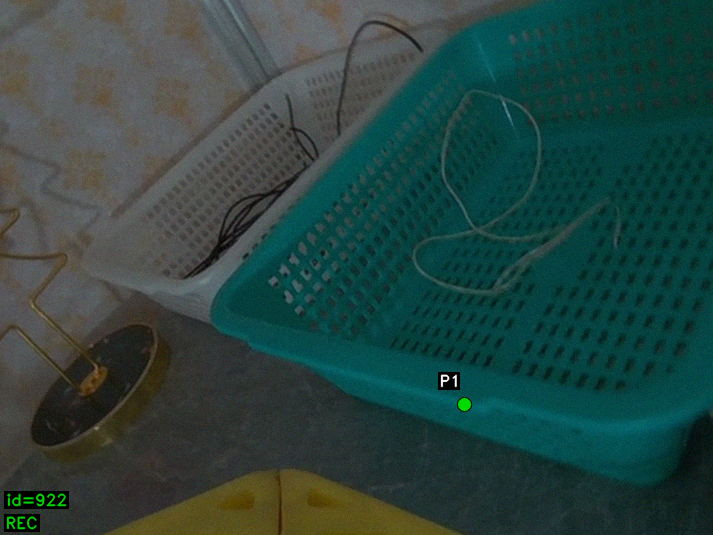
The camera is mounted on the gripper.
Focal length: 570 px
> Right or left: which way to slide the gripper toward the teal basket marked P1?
Right
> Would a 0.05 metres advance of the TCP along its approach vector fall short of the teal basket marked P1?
Yep
